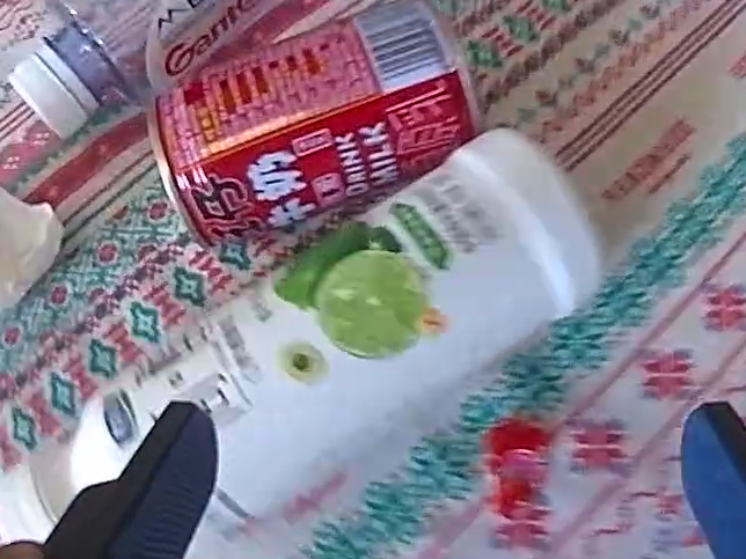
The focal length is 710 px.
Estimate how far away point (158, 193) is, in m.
0.207
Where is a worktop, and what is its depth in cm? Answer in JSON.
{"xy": [709, 56], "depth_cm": 21.9}
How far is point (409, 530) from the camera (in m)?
0.160
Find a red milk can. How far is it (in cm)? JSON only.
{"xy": [314, 125], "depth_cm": 16.6}
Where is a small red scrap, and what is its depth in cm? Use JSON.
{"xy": [514, 461], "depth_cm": 16.6}
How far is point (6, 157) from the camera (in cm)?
21.7
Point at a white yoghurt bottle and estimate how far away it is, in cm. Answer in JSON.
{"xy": [360, 310], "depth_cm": 14.1}
